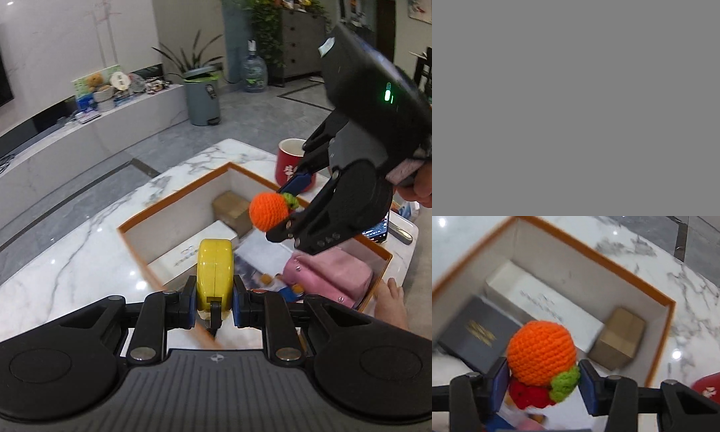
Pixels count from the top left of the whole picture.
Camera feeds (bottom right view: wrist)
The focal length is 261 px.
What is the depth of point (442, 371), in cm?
21.7
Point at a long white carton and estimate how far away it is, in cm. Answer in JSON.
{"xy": [541, 302], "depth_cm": 32.6}
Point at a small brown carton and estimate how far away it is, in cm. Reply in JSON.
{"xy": [620, 338], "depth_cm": 28.8}
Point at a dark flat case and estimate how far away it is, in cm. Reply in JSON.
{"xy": [476, 332], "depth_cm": 28.2}
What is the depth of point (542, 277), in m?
0.352
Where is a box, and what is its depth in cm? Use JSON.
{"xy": [663, 332], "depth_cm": 24.7}
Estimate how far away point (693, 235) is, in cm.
122.2
